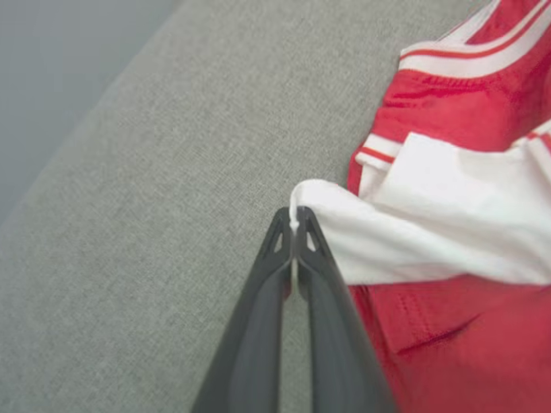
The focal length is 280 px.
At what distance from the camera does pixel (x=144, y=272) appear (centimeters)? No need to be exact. 17 cm
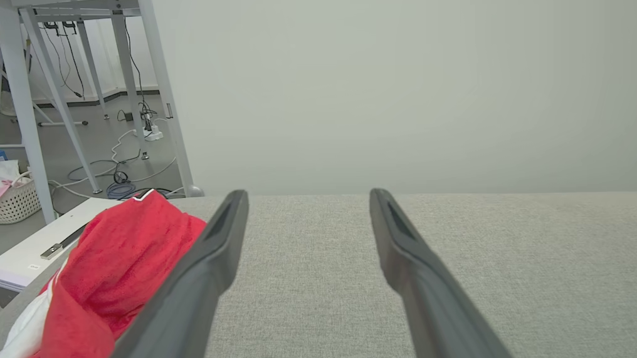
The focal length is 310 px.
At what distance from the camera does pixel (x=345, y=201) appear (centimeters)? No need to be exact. 47 cm
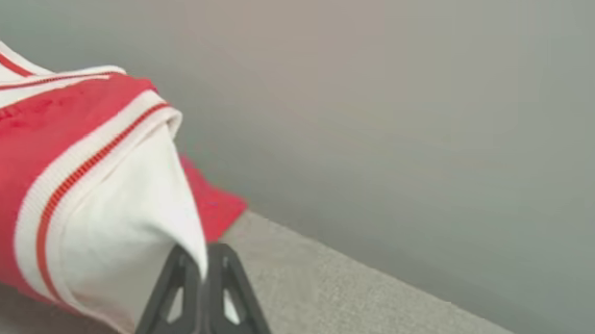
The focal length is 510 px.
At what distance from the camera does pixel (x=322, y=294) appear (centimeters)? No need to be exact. 27 cm
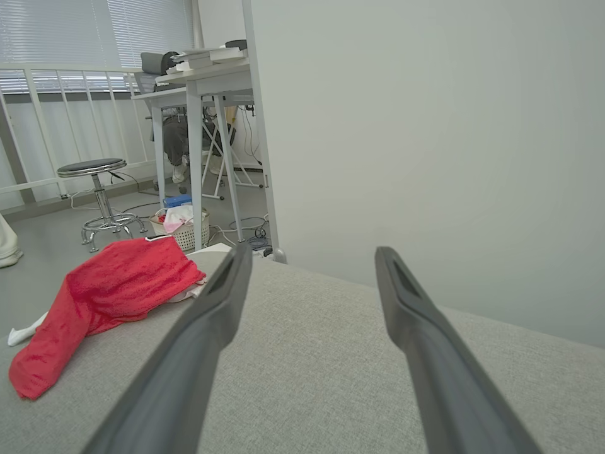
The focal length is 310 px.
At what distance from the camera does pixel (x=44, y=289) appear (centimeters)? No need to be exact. 130 cm
